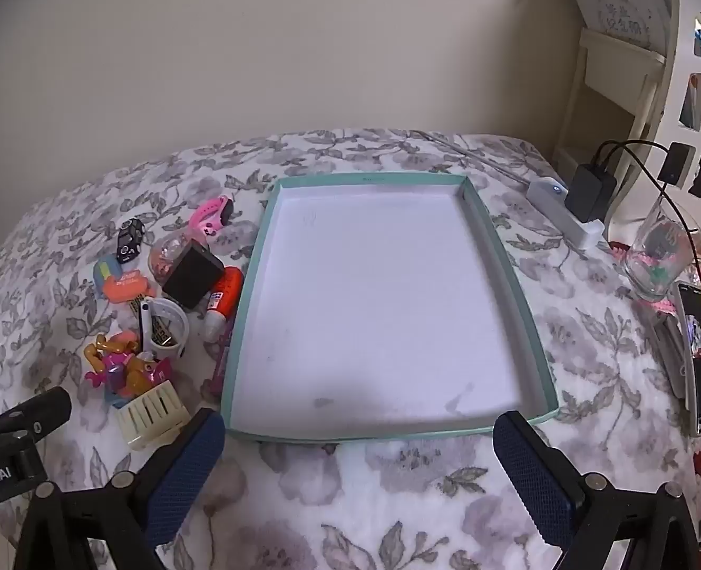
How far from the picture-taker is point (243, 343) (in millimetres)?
247

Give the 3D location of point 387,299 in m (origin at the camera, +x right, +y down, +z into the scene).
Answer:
(0.032, 0.013, 0.282)

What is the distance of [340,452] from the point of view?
0.657ft

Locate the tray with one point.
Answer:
(251, 282)

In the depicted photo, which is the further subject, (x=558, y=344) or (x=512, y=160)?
(x=512, y=160)

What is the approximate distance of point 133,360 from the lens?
0.688ft

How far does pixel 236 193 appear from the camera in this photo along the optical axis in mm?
415

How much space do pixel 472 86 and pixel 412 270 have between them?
17.22 inches

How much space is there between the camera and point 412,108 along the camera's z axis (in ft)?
1.743

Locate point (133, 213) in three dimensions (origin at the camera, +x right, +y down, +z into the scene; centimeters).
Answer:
(-33.8, -11.9, 41.7)

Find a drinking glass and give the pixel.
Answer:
(659, 256)

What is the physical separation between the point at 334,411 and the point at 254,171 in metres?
0.369

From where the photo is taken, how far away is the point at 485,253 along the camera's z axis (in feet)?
1.031

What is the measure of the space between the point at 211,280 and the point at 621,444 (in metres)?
0.397

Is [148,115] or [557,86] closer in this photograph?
[557,86]

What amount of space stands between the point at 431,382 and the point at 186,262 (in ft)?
0.754

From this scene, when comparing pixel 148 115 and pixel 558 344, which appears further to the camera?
pixel 148 115

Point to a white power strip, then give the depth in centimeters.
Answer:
(557,209), 34.9 centimeters

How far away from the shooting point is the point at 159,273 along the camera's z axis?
29.2cm

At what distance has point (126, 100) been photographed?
0.475m
